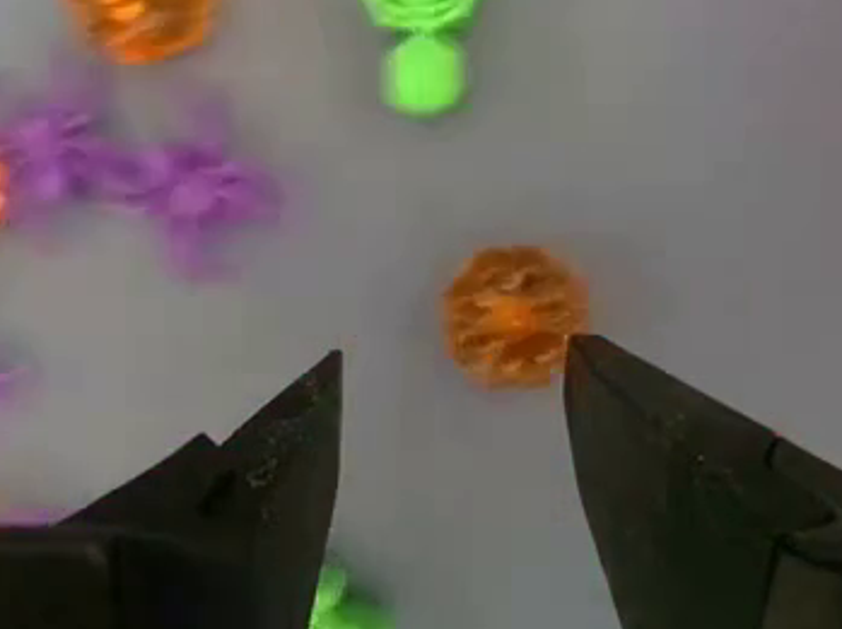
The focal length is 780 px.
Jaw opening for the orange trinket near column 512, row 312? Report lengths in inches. around 0.9 in
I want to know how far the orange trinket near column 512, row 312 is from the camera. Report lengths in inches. around 4.9 in
